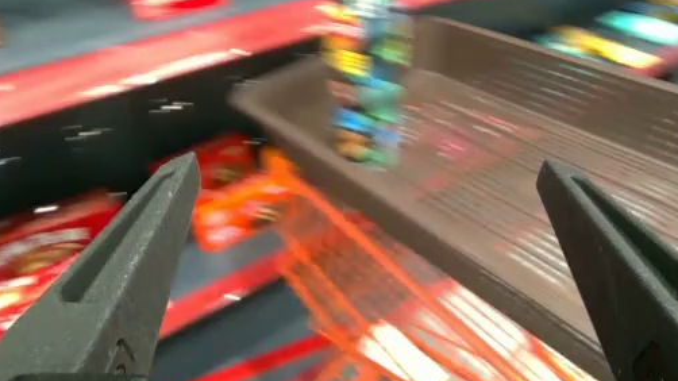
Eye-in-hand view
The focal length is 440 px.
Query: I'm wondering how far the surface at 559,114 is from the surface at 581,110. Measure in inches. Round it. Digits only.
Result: 1
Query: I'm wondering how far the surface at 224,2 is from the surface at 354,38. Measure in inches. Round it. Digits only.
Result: 9
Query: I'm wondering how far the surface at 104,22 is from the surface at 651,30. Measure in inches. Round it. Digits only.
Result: 52
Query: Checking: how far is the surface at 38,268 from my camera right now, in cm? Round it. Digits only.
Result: 60
